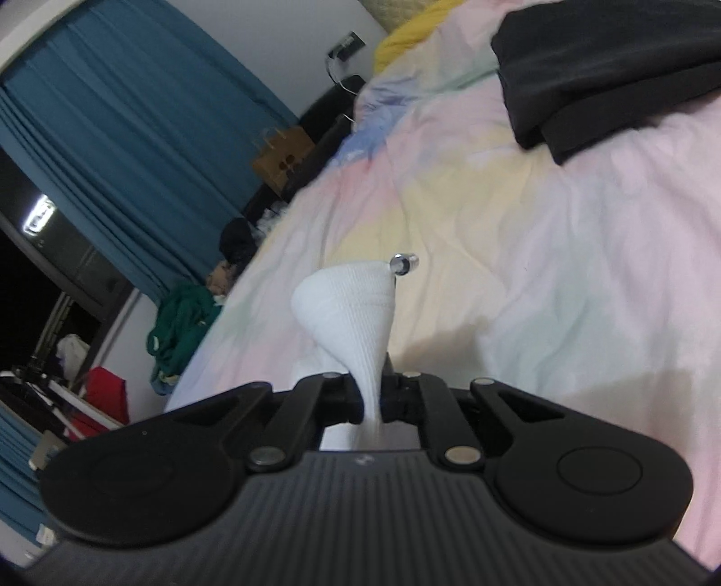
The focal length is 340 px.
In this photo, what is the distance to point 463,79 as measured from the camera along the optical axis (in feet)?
1.852

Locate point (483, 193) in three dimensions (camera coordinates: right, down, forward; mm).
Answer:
(133, -104, 355)

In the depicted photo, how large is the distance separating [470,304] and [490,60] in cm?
52.2

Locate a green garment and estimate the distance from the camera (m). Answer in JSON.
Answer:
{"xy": [180, 324], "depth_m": 1.275}

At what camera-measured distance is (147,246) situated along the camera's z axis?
146.5 cm

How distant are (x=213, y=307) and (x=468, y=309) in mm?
1293

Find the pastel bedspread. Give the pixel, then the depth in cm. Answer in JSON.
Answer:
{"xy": [540, 269], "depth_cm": 24.8}

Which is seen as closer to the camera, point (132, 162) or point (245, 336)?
point (245, 336)

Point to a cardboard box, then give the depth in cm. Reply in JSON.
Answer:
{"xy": [281, 158], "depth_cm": 165.3}

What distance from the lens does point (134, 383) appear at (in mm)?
1463

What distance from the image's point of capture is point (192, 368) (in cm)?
56.9

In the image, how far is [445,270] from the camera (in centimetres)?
33.1

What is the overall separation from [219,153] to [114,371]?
4.479 ft

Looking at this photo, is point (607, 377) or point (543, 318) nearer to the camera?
point (607, 377)

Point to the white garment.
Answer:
(356, 310)

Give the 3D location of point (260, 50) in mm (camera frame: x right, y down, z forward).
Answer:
(-641, -1419, 1598)

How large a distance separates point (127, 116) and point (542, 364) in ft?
6.664

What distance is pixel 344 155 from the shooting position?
799 millimetres

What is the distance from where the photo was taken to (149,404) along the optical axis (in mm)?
1496

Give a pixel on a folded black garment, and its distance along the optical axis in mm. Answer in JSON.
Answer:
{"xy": [609, 67], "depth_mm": 211}

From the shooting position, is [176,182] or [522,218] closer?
[522,218]

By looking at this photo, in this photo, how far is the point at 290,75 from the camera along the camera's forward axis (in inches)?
67.67
